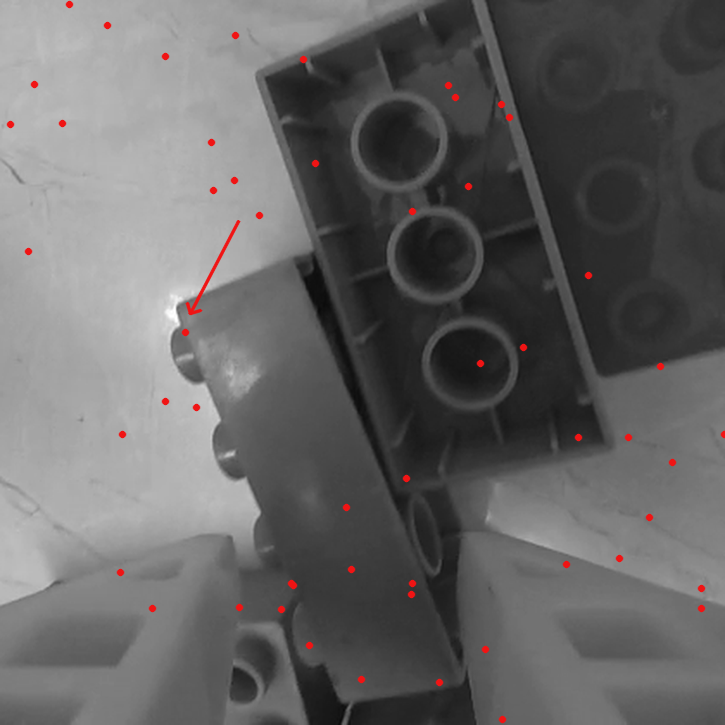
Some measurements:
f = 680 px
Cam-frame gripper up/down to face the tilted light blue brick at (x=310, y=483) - up
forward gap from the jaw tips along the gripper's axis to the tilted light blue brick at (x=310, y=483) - 0.2 inches
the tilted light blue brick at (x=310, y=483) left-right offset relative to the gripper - left by 0.2 inches
